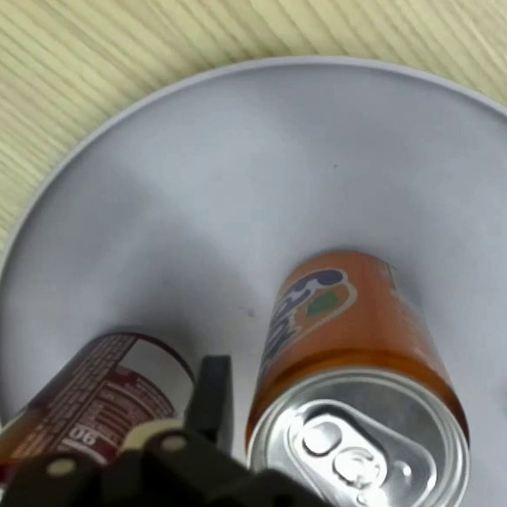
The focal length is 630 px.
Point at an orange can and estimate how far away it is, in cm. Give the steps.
Position in the image: (357, 423)
Edge pixels: (261, 363), (461, 408)
Apparent span = sqrt((461 - 261)^2 + (408 - 363)^2) = 205 px
True span: about 5.3 cm
Distance = focal length * true span / apparent span = 630 * 5.3 / 205 = 16.3 cm
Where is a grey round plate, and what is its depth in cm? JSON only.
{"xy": [299, 155], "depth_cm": 23.0}
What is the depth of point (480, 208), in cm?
23.2
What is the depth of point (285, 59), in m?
0.207
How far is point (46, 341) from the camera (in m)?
0.264
